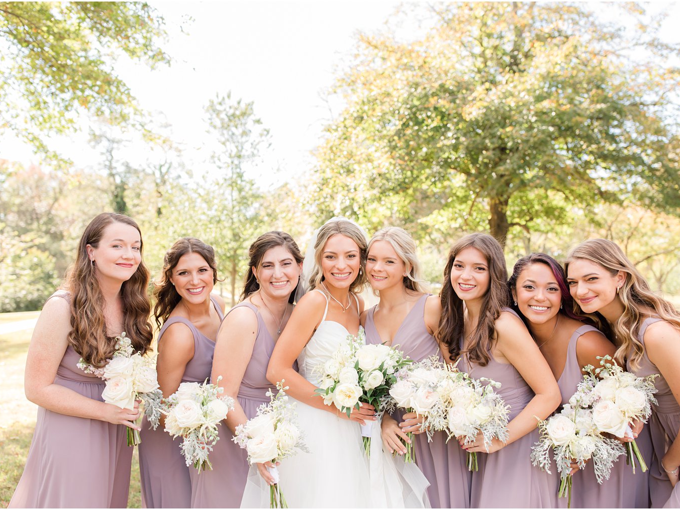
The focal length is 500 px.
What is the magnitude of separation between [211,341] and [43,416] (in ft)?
4.65

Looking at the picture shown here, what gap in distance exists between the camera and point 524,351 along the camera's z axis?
392 centimetres

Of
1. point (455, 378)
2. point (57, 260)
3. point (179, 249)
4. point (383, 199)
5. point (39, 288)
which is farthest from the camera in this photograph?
point (57, 260)

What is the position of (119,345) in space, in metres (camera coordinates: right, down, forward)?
(-1.79, 0.73, 4.10)

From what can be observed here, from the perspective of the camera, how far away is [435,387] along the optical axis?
384cm

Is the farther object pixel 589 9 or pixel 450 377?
pixel 589 9

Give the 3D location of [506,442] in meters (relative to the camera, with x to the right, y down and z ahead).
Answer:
(1.28, 1.44, 3.85)

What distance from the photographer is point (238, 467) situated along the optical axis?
436 centimetres

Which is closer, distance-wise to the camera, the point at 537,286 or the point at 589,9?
the point at 537,286

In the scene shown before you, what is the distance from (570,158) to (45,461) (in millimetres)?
15212

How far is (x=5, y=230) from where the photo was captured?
3401cm

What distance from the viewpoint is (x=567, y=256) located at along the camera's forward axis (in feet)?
14.5

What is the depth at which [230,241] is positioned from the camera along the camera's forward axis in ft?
56.7

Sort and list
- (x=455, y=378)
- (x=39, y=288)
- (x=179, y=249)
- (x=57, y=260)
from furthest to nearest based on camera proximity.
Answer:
(x=57, y=260) > (x=39, y=288) > (x=179, y=249) > (x=455, y=378)

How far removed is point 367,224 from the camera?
56.0 ft

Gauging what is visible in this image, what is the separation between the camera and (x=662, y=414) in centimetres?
411

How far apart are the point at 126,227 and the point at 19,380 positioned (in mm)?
12556

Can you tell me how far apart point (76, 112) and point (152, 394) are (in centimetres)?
1023

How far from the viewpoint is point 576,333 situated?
13.6 feet

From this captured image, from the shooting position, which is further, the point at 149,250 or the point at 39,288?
the point at 39,288

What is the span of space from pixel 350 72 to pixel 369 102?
11.5 feet

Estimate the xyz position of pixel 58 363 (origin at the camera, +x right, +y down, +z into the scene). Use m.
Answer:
(-2.15, 0.83, 3.87)

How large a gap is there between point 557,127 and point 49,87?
526 inches
